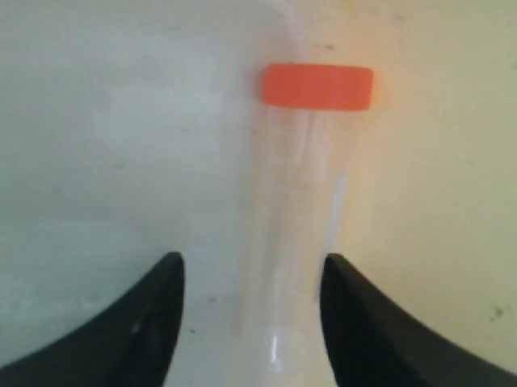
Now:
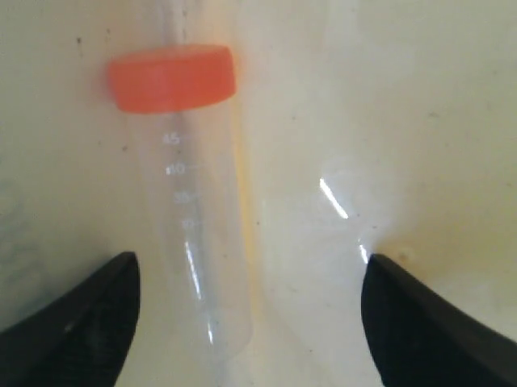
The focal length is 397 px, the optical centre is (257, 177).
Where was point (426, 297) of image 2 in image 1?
on the gripper
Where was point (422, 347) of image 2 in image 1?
on the gripper
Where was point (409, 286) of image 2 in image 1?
on the gripper
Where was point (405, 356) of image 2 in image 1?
on the gripper
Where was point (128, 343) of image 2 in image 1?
on the gripper
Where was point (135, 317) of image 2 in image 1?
on the gripper
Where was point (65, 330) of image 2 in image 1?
on the gripper
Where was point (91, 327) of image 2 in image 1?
on the gripper
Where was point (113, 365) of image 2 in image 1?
on the gripper
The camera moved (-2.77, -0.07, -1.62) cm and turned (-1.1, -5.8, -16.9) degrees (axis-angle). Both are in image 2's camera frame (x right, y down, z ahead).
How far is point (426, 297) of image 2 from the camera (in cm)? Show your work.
In image 1: it moves with the camera, so can't triangulate
Depth by eye: about 9.1 cm
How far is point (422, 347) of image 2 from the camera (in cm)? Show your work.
In image 1: it moves with the camera, so can't triangulate
Depth by eye: about 8.5 cm
